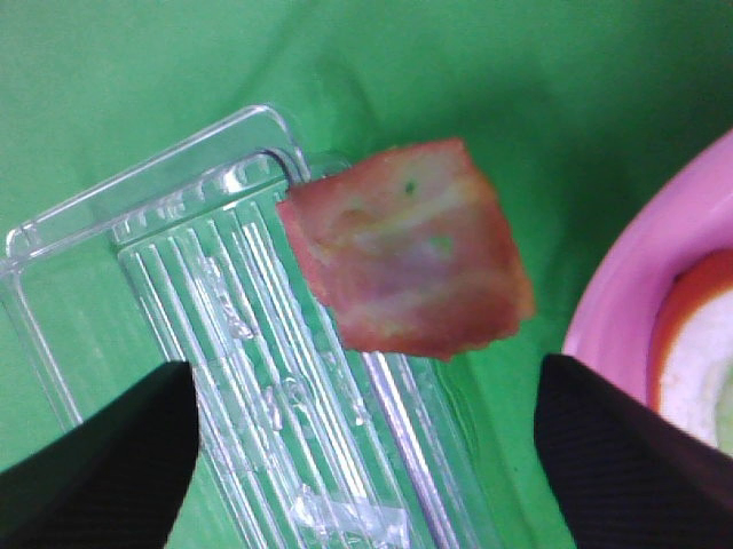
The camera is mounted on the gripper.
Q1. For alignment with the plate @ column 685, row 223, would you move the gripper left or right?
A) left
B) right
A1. B) right

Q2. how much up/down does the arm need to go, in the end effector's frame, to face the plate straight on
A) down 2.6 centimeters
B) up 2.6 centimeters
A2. B) up 2.6 centimeters

